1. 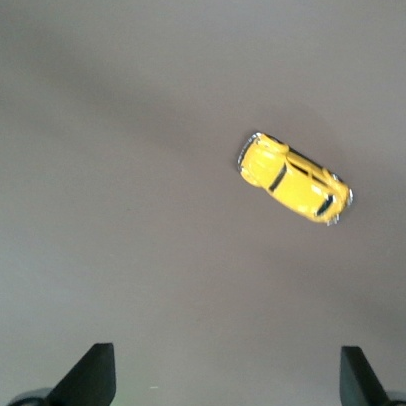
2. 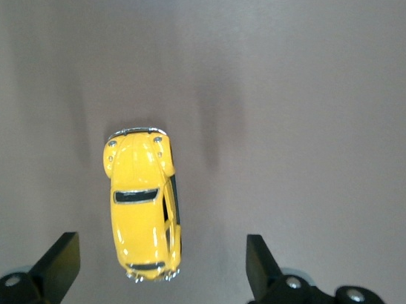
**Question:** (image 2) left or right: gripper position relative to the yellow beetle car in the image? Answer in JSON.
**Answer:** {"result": "right"}

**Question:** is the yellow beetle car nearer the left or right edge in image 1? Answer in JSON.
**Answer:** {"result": "right"}

